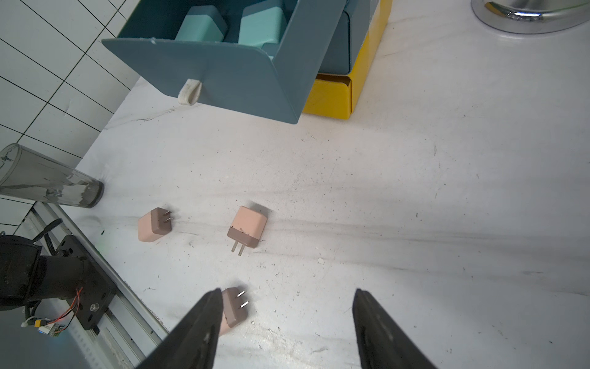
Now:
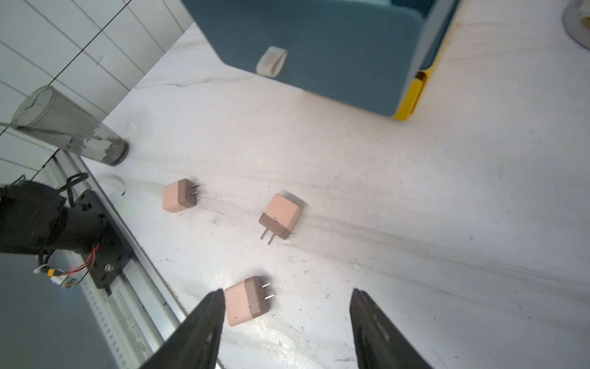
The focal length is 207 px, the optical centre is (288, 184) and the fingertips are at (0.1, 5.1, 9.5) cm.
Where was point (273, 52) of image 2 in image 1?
[189, 84]
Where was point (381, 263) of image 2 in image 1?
[342, 253]
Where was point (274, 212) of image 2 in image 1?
[240, 224]
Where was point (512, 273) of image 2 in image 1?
[453, 240]
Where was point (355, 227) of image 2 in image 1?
[316, 223]
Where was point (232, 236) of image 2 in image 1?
[207, 254]
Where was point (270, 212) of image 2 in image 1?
[237, 225]
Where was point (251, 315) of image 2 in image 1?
[228, 325]
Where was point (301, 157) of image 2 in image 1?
[262, 168]
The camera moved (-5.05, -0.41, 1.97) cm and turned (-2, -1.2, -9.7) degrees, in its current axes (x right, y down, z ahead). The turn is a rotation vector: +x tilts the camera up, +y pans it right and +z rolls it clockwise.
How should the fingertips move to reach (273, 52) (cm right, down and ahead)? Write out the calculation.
In image 1: (189, 84)
Lens distortion: small
With the camera's turn undone = (189, 84) rotated by (2, 1.2, 9.7) degrees = (211, 61)
Disparity in x = 211 - 273 = -62 px
Pixels from centre = 211 - 288 = -77 px
Depth = (focal length * move right - pixels from centre * move ahead) / disparity = (207 * (-5.05) - (-77) * 1.97) / (-62) = (-1045.35 - (-151.69)) / (-62) = -893.66 / (-62) = 14.4 cm
Right of the camera: about -1.0 cm
Down from the camera: about -8.5 cm
Offset = (right, down, depth) - fingertips = (-1.0, -8.5, 14.4) - (0.1, 5.1, 9.5) = (-1.1, -13.6, 4.9) cm
Between the fingers? no
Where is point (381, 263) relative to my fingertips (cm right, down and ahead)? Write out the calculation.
In image 1: (342, 253)
Lens distortion: small
With the camera's turn undone = (342, 253) rotated by (2, 1.2, 9.7) degrees = (334, 254)
Disparity in x = 334 - 381 = -47 px
Pixels from centre = 334 - 288 = 46 px
Depth = (focal length * move right - pixels from centre * move ahead) / disparity = (207 * (-5.05) - 46 * 1.97) / (-47) = (-1045.35 - 90.62) / (-47) = -1135.97 / (-47) = 24.2 cm
Right of the camera: about 11.0 cm
Down from the camera: about 8.6 cm
Offset = (right, down, depth) - fingertips = (11.0, 8.6, 24.2) - (0.1, 5.1, 9.5) = (10.9, 3.5, 14.7) cm
Between the fingers? no
